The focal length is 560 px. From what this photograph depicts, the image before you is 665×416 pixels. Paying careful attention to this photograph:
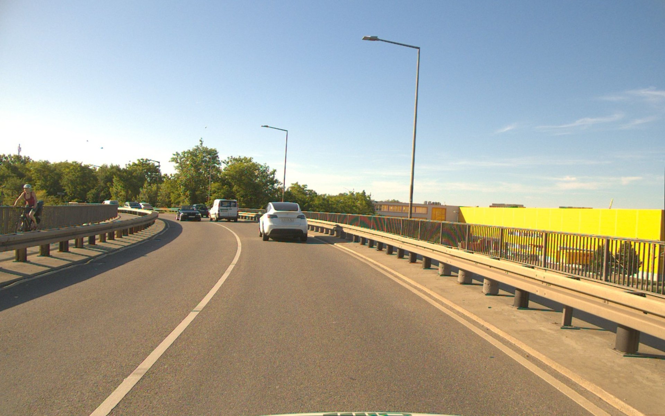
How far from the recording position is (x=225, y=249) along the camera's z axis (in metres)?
18.7

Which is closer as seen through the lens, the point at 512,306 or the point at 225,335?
the point at 225,335

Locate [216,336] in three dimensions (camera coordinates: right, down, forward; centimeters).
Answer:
(-142, 147, 657)

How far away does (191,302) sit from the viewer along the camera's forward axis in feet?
28.8

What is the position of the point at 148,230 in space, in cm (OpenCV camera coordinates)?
(-957, 125, 2820)

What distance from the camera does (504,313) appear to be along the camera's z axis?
7861 millimetres

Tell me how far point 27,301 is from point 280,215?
47.4 feet

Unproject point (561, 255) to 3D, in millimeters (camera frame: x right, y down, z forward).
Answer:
(5072, 1093, 12702)

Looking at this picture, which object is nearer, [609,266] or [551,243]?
[609,266]

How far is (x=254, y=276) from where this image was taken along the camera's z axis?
11990 millimetres

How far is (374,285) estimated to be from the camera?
11.0m

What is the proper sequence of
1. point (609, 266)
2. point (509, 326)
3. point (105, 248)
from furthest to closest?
point (105, 248) > point (609, 266) > point (509, 326)

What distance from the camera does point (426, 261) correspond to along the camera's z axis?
13.6 metres

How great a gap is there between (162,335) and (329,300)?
3.24m

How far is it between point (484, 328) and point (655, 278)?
4.24 m

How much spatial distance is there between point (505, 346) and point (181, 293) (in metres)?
5.66

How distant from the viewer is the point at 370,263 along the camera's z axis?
1498cm

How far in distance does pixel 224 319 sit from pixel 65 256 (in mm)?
9096

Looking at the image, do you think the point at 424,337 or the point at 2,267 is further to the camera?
the point at 2,267

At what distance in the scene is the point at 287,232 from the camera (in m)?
23.0

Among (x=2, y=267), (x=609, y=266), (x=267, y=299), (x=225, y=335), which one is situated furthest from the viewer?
(x=2, y=267)

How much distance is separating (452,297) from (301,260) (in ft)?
23.0

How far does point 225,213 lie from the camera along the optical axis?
156 feet
